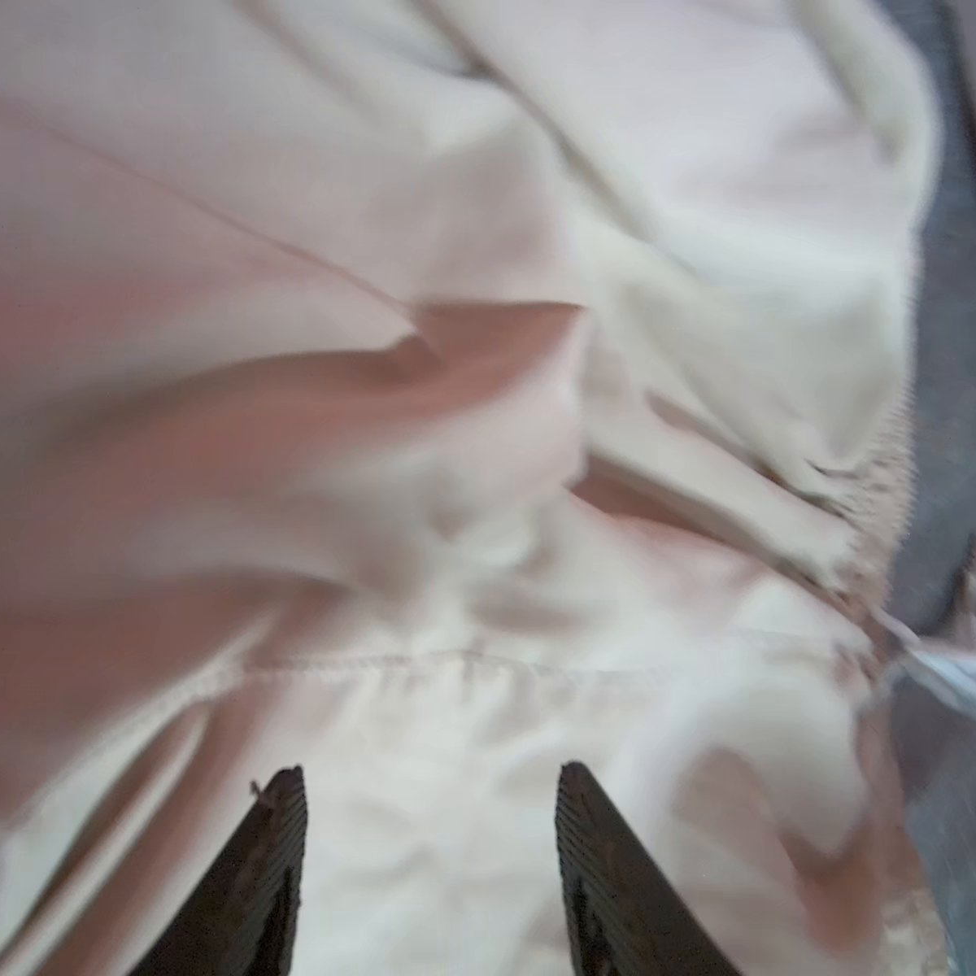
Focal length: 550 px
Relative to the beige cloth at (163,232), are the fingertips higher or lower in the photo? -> lower
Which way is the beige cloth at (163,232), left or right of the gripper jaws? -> left
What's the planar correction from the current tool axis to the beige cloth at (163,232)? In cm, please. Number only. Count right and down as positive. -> (-6.1, -7.9)
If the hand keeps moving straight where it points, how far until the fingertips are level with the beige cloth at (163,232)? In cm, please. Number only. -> 8.0
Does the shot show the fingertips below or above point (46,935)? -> above
